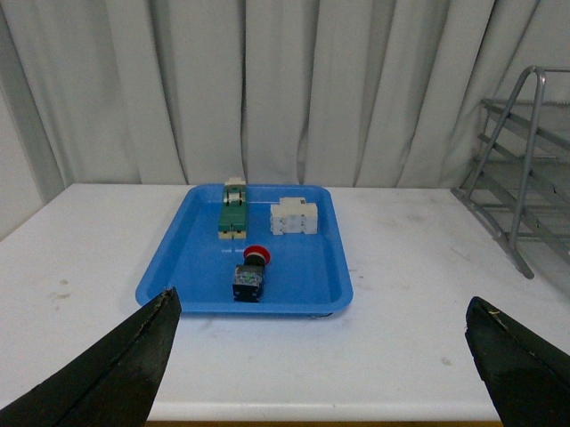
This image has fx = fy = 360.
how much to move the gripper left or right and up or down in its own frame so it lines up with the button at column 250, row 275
Move 5 centimeters left and 23 centimeters down.
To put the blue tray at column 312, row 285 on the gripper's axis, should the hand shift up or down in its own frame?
Move down.
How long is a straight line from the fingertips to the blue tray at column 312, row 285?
40 centimeters away.
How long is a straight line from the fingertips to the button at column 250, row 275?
37 centimeters away.
